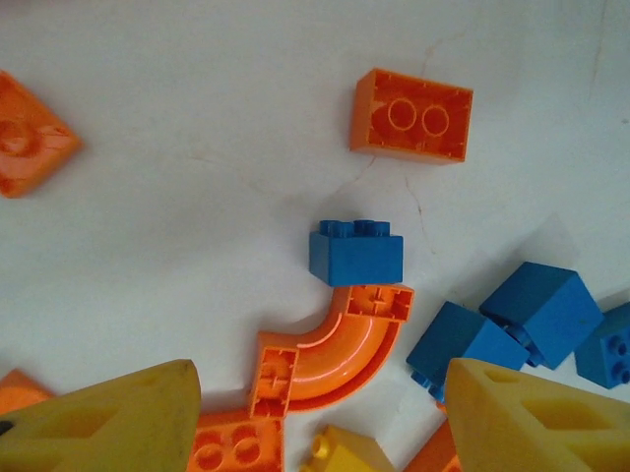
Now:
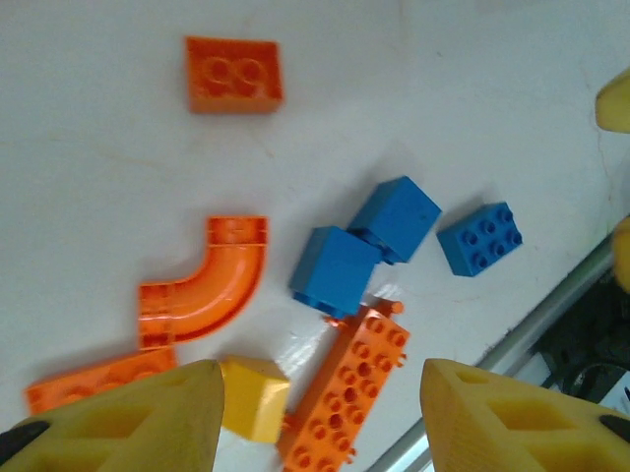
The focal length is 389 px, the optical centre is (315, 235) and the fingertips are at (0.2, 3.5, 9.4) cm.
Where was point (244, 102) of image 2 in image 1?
[419, 155]
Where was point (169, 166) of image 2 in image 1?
[313, 207]
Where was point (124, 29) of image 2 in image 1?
[299, 42]
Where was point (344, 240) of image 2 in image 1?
[493, 334]
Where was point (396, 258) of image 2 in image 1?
[540, 360]
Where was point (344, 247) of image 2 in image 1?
[494, 343]
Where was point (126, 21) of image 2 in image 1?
[303, 33]
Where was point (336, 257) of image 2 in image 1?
[481, 352]
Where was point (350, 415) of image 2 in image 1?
out of view
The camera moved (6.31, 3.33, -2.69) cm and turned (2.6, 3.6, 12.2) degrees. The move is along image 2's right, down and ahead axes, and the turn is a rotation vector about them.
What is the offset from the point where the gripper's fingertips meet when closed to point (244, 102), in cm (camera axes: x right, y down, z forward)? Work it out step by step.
In image 1: (419, 155)
Lens distortion: small
Corrected for the turn = (419, 155) rotated by (-2.6, -3.6, -12.2) degrees = (376, 157)
Shift in x = 376 − 244 = 132 px
Pixels from centre = 376 − 315 = 61 px
Depth = (focal length × move right − pixels from centre × move ahead) / shift = (389 × 6.31 − 61 × (-2.69)) / 132 = (2454.59 − (-164.09)) / 132 = 2618.68 / 132 = 19.8 cm
Right of the camera = (x − centre x) × depth / focal length = (244 − 315) × 19.8 / 389 = -3.6 cm
Down from the camera = (y − centre y) × depth / focal length = (102 − 235) × 19.8 / 389 = -6.8 cm
From the fingertips = (right, down, depth) − fingertips = (-3.6, -6.8, 19.8) − (0.2, 3.5, 9.4) = (-3.8, -10.3, 10.4) cm
If I closed now, would that point be between the fingertips? no
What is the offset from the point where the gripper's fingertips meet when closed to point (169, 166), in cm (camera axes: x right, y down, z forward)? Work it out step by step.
In image 1: (313, 207)
Lens distortion: small
Corrected for the turn = (313, 207) rotated by (-2.6, -3.6, -12.2) degrees = (285, 228)
Shift in x = 285 − 169 = 116 px
Pixels from centre = 285 − 315 = -30 px
Depth = (focal length × move right − pixels from centre × move ahead) / shift = (389 × 6.31 − (-30) × (-2.69)) / 116 = (2454.59 − 80.7) / 116 = 2373.89 / 116 = 20.5 cm
Right of the camera = (x − centre x) × depth / focal length = (169 − 315) × 20.5 / 389 = -7.7 cm
Down from the camera = (y − centre y) × depth / focal length = (166 − 235) × 20.5 / 389 = -3.6 cm
From the fingertips = (right, down, depth) − fingertips = (-7.7, -3.6, 20.5) − (0.2, 3.5, 9.4) = (-7.9, -7.1, 11.1) cm
If I closed now, would that point be between the fingertips? no
